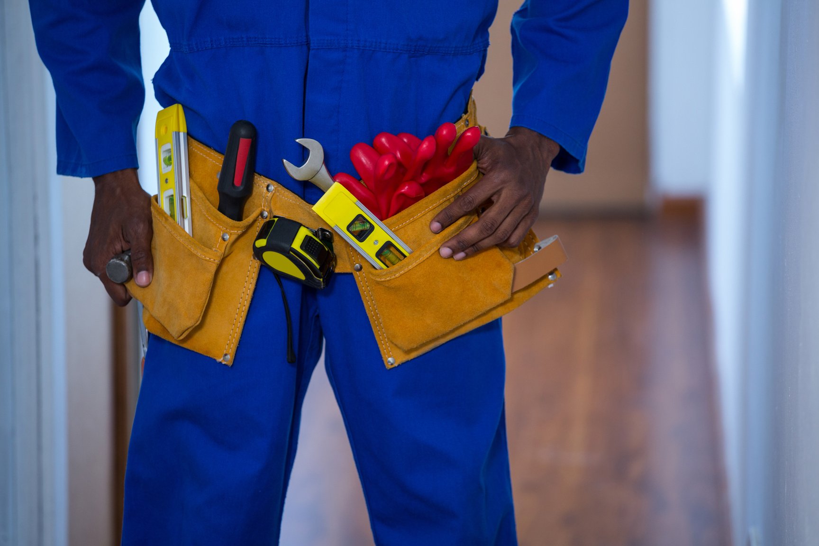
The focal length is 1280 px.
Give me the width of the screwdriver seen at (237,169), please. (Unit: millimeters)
I'd say 33mm.
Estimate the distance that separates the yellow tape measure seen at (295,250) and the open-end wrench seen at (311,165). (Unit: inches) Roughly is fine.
Close to 4in.
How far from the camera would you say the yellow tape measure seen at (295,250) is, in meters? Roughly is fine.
The yellow tape measure seen at (295,250) sits about 1.30m away.
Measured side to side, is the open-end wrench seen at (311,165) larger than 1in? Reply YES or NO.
YES
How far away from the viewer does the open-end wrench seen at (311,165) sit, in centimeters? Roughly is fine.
Close to 131cm.
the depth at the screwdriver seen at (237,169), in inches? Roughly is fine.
Its depth is about 52in.
